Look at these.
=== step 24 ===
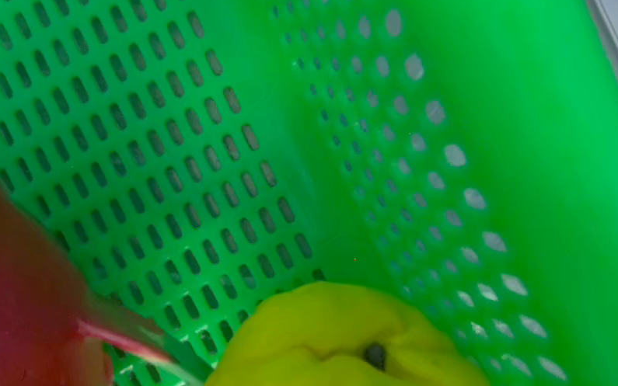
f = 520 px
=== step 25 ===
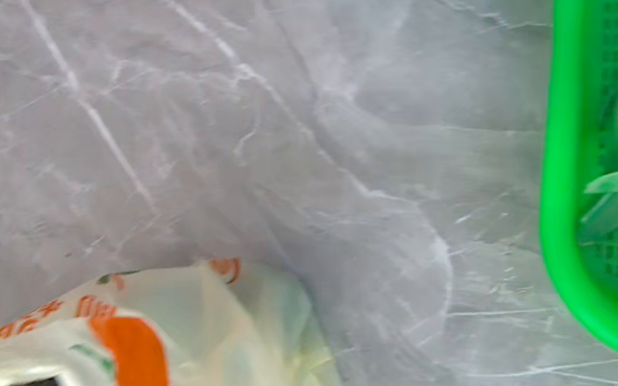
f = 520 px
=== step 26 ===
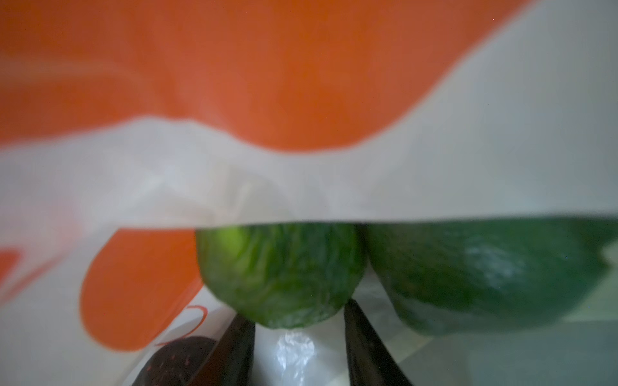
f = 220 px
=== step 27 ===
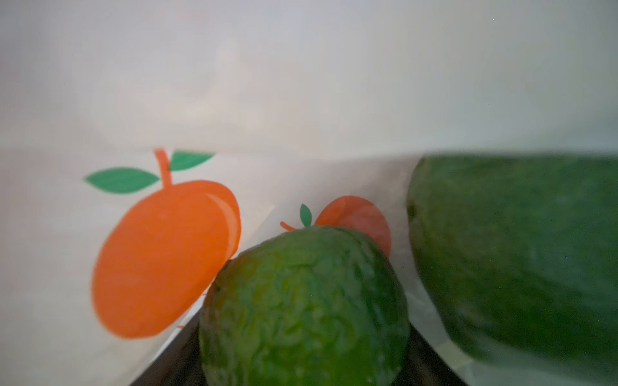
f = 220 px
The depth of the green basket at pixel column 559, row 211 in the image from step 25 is 27 cm.
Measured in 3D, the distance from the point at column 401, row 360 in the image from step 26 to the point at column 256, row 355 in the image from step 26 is 8 cm.
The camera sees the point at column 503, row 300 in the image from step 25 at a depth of 36 cm.
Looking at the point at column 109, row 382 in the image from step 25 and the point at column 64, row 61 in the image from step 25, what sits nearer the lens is the point at column 109, row 382 in the image from step 25.
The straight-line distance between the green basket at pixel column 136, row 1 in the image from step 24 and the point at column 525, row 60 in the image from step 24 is 13 cm.
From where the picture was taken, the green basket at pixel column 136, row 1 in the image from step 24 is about 16 cm away.
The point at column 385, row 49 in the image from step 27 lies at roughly 12 cm from the camera.
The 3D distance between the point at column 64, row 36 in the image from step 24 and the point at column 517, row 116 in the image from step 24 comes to 14 cm.
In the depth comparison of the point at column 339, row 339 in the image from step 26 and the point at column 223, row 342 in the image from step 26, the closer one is the point at column 223, row 342 in the image from step 26.
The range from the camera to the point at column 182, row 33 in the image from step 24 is 16 cm.
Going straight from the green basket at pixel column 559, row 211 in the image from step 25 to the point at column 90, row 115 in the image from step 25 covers 40 cm.
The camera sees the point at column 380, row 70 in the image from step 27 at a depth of 12 cm.
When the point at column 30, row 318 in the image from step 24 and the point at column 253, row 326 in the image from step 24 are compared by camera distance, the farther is the point at column 253, row 326 in the image from step 24.
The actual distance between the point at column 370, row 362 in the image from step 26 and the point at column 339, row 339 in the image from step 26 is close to 6 cm.
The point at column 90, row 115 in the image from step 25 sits 48 cm from the camera.
